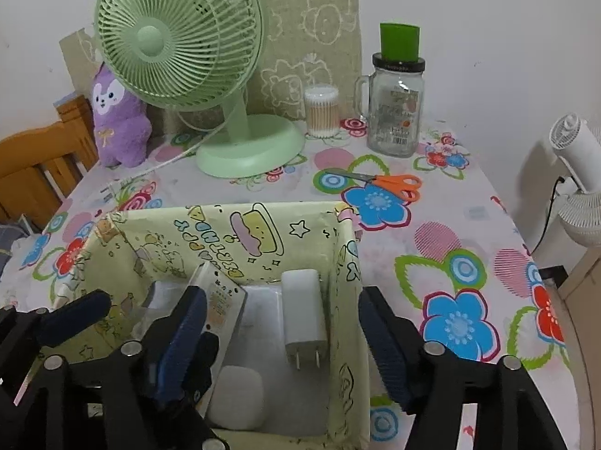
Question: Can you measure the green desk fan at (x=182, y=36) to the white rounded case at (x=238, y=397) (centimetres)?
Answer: Roughly 30.6 cm.

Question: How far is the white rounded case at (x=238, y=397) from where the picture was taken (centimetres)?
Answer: Roughly 16.1 cm.

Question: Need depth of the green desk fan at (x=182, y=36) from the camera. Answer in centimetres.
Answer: Roughly 22.1 cm.

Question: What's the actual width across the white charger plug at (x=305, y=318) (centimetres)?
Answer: Roughly 2.7 cm.

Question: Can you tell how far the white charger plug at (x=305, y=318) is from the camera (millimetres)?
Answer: Roughly 174 mm.

